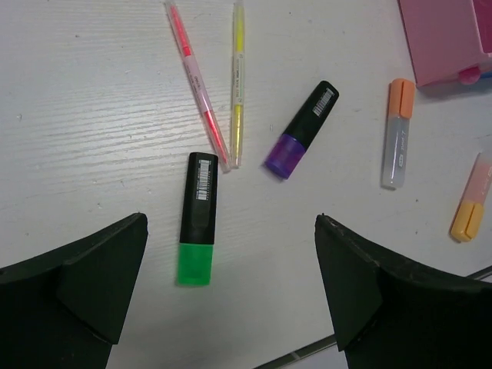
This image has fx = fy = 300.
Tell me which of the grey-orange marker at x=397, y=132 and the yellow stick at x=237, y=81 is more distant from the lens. the grey-orange marker
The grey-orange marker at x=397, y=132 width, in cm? around 2.4 centimetres
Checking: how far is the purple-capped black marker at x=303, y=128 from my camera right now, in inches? around 10.7 inches
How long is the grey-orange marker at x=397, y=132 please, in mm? around 119 millimetres
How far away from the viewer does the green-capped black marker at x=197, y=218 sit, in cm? around 23.6 centimetres
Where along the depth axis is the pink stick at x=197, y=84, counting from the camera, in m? around 0.255 metres
